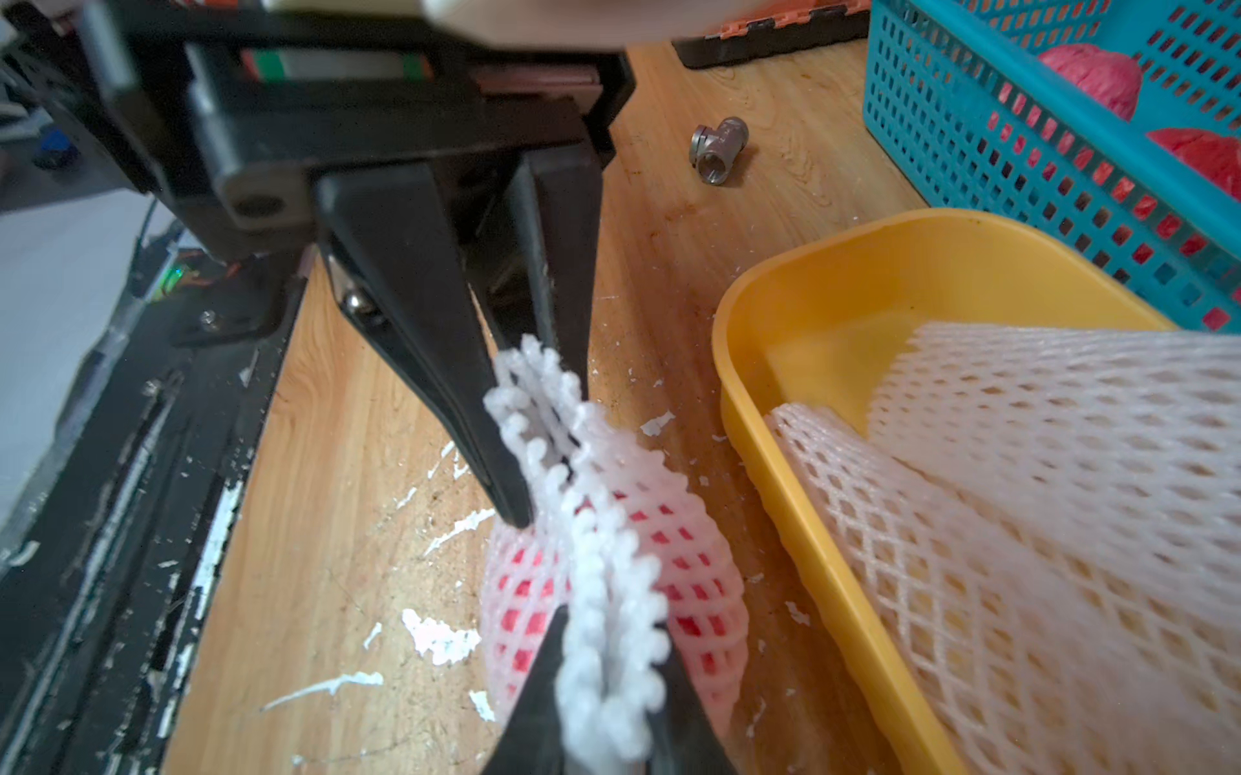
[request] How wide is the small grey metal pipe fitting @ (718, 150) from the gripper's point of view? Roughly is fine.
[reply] To grasp the small grey metal pipe fitting @ (718, 150), the gripper must open about 4 cm.
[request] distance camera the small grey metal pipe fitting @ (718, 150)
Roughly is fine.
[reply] The depth of the small grey metal pipe fitting @ (718, 150) is 32 cm.
